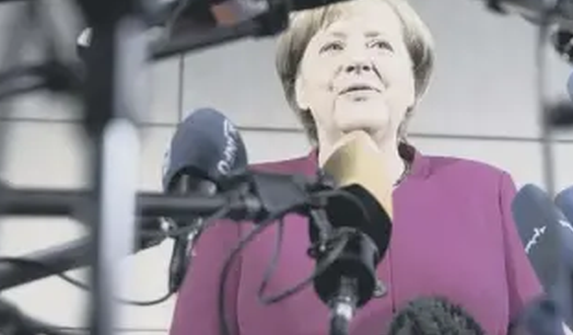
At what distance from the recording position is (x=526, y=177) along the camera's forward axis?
1834mm

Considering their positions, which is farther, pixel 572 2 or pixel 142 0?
pixel 572 2

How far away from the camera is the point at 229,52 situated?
197 cm

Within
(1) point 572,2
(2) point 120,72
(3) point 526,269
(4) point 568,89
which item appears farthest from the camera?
(3) point 526,269

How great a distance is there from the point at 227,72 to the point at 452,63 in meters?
0.33

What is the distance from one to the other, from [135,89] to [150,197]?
343 millimetres

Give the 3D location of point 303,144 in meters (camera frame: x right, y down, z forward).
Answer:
(0.02, -0.03, 1.77)

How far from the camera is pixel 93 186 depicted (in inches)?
22.0

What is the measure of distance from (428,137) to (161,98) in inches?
14.3

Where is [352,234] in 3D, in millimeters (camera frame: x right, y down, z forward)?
(46, 47, 980)

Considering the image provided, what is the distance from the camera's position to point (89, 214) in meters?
0.56

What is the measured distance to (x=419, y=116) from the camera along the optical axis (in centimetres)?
194

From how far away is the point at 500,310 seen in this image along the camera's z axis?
1428mm

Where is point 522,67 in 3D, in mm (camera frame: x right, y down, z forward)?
(341, -146, 2033)

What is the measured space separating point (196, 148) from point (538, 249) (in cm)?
28

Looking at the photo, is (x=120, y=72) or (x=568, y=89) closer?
(x=120, y=72)

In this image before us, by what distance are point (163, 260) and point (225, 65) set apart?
411 mm

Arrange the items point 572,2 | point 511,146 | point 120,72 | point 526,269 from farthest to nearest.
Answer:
1. point 511,146
2. point 526,269
3. point 572,2
4. point 120,72

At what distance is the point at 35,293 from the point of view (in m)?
1.68

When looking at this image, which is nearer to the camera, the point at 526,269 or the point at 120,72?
the point at 120,72

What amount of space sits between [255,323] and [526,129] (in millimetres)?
706

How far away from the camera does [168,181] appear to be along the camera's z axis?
3.67ft

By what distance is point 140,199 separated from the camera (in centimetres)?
90
